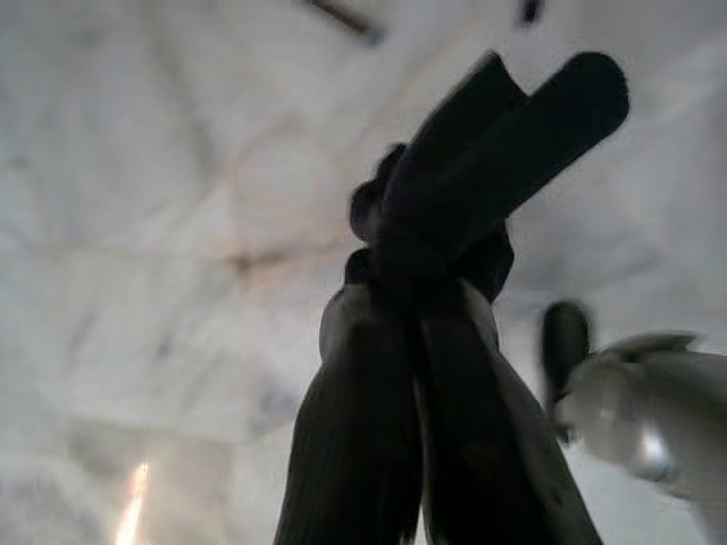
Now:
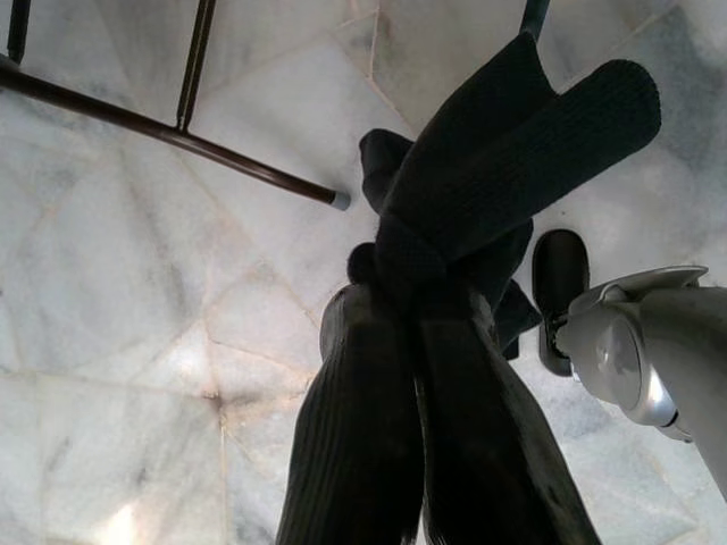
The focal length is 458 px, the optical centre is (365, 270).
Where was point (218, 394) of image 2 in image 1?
[244, 256]
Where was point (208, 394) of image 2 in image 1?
[233, 256]
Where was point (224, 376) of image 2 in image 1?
[250, 236]
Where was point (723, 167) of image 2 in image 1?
out of view
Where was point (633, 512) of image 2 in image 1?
hidden
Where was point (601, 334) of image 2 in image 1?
moved
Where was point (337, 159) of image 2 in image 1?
out of view
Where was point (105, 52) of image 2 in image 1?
out of view
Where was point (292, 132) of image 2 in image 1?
out of view
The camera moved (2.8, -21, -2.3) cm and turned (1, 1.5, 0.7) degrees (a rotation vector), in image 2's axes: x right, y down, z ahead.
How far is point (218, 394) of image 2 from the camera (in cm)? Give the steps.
In image 1: (244, 256)
Lens distortion: small
With the camera's turn undone = (244, 256) rotated by (-1, -1.5, -0.7) degrees = (231, 265)
Parallax in y = 265 - 394 = -129 px
Pixels from centre = 265 - 270 = -5 px
Depth = (focal length * move down - pixels from centre * move ahead) / parallax = (458 * (-21) - (-5) * (-2.3)) / (-129) = (-9618 - 11.5) / (-129) = -9629.5 / (-129) = 74.6 cm
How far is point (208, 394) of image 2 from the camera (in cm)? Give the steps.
In image 1: (233, 256)
Lens distortion: small
With the camera's turn undone = (233, 256) rotated by (-1, -1.5, -0.7) degrees = (220, 266)
Parallax in y = 266 - 394 = -128 px
Pixels from centre = 266 - 270 = -4 px
Depth = (focal length * move down - pixels from centre * move ahead) / parallax = (458 * (-21) - (-4) * (-2.3)) / (-128) = (-9618 - 9.2) / (-128) = -9627.2 / (-128) = 75.2 cm
